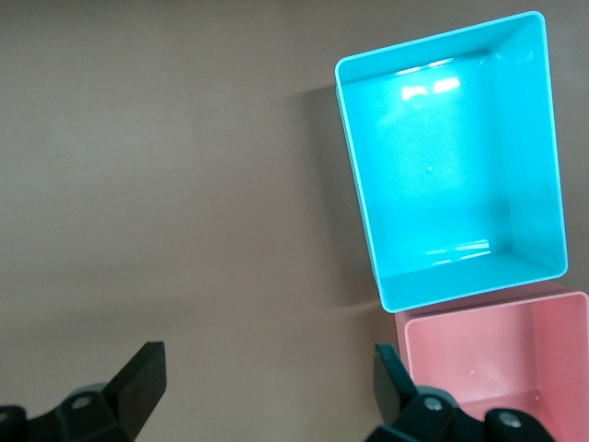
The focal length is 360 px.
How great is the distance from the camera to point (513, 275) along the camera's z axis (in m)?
0.466

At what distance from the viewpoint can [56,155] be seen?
1.718ft

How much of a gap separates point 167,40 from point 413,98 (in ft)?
1.166

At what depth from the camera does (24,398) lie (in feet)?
1.968

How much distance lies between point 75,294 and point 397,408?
23.37 inches

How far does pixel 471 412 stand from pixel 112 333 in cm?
60.9

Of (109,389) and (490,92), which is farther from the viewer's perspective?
(490,92)

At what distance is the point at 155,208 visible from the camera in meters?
0.537

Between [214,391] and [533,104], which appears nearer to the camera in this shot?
[533,104]

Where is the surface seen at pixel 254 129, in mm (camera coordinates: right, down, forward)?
(-61, -134, 514)

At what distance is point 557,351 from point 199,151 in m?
0.607

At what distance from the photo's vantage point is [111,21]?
0.489m

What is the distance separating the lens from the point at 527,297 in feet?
1.501

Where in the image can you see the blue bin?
(364,175)

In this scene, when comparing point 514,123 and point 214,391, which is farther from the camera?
point 214,391

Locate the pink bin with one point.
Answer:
(551,308)

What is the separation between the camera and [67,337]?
578 mm

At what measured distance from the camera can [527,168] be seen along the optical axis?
1.542ft

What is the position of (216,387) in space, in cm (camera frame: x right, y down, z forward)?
(-13.4, 27.6, 59.4)
